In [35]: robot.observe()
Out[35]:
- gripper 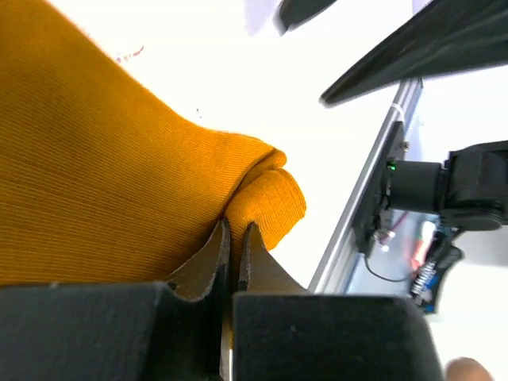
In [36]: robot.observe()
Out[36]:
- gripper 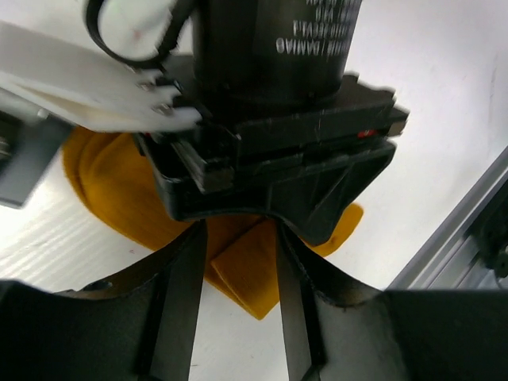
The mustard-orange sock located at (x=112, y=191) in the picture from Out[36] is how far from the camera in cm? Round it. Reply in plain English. I'd say 16 cm.
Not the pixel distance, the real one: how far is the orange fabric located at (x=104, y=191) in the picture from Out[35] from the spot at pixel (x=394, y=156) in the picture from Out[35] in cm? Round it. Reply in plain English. It comes to 39 cm.
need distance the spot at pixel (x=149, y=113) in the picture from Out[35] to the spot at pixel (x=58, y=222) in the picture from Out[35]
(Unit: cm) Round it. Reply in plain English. Looks like 5 cm.
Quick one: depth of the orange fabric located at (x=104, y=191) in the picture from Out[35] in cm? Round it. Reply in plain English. The orange fabric located at (x=104, y=191) in the picture from Out[35] sits about 10 cm away.
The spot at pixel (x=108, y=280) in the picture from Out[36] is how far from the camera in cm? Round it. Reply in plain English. The spot at pixel (x=108, y=280) in the picture from Out[36] sits about 8 cm away.
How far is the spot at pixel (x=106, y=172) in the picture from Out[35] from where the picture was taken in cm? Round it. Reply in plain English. It's about 10 cm away.
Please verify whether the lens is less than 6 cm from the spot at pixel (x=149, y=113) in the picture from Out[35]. No
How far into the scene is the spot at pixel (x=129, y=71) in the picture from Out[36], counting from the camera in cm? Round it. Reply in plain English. The spot at pixel (x=129, y=71) in the picture from Out[36] sits about 11 cm away.
